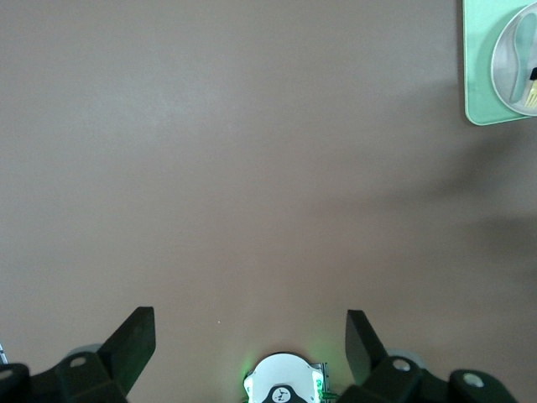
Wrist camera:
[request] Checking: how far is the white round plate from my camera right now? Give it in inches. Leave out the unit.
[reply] 23.3
